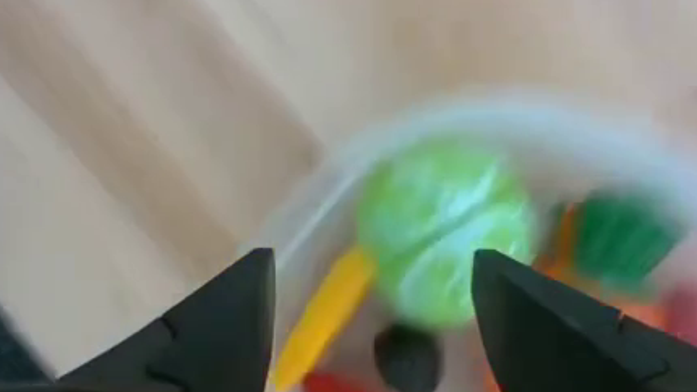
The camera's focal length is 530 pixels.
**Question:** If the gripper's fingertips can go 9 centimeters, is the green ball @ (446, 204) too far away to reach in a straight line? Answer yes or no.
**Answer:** No

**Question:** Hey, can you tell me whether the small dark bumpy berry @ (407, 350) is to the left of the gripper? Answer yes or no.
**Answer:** No

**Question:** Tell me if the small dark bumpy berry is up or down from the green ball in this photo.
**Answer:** Down

